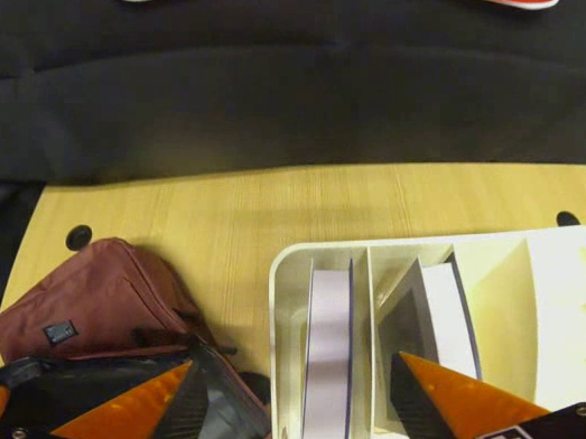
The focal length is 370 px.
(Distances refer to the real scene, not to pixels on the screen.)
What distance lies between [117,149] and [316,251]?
31.6cm

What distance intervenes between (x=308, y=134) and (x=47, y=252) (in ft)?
1.656

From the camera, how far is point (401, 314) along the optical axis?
0.953 feet

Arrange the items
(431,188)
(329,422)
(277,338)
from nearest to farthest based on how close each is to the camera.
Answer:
(329,422), (277,338), (431,188)

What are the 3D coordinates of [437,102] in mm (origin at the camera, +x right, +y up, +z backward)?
(160, 145, -353)

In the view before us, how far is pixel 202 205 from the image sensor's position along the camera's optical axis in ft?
1.863

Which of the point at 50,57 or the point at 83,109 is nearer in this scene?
the point at 50,57

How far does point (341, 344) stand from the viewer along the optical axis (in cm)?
21.3

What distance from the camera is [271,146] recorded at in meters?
0.442

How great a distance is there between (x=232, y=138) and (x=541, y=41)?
375mm

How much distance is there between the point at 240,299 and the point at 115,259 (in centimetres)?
17.8

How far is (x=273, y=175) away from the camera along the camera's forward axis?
595 mm

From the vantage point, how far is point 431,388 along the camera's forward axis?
109 mm

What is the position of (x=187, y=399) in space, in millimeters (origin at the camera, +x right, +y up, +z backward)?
(-40, -79, -118)

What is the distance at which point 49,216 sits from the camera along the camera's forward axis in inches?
22.56

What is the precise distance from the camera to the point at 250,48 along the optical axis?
282 millimetres

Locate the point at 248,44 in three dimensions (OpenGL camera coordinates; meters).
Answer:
(-0.038, 0.173, -0.277)

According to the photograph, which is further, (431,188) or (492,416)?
(431,188)

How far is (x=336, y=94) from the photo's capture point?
0.346 metres

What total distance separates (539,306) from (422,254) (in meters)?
0.134

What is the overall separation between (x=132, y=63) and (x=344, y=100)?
21.9 centimetres

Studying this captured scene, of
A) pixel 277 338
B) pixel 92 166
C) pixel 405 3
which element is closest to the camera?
pixel 405 3

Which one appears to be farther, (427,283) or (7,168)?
(7,168)
